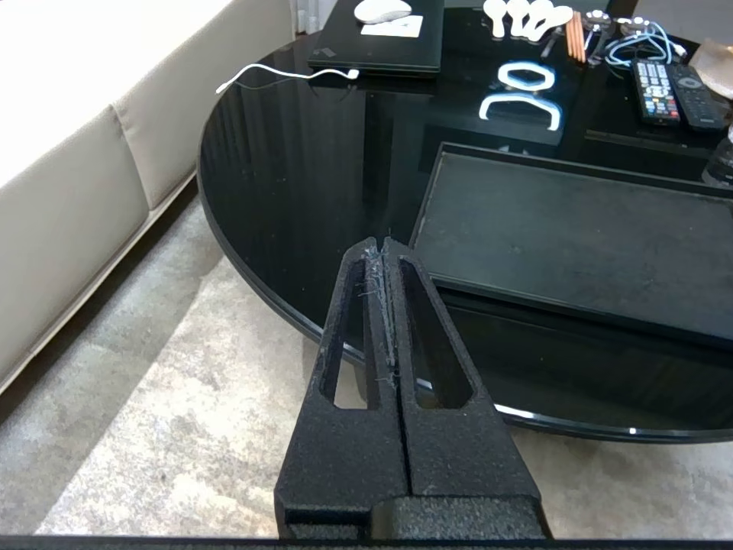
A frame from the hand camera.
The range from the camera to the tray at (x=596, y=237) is 555 millimetres.
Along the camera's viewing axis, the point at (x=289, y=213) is 581 millimetres out.
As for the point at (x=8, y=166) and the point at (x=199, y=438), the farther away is the point at (x=199, y=438).
